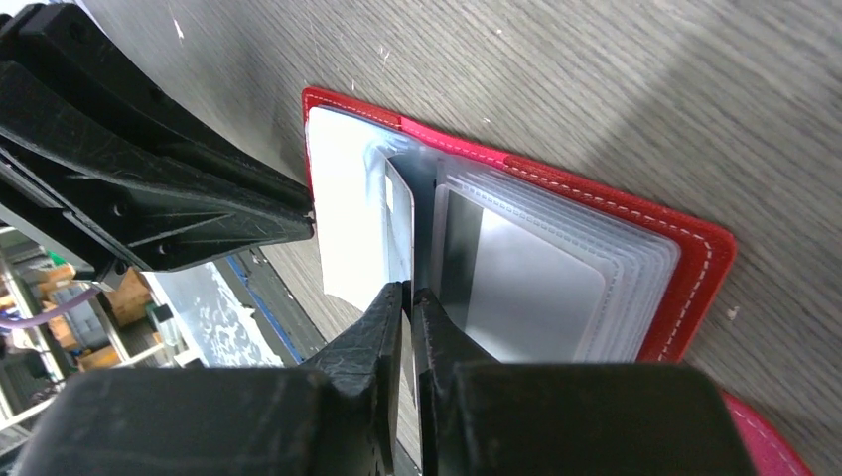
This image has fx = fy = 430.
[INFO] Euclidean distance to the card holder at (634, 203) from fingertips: 78 mm.
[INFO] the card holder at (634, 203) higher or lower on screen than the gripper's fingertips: Higher.
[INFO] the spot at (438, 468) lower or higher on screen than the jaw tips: Lower.
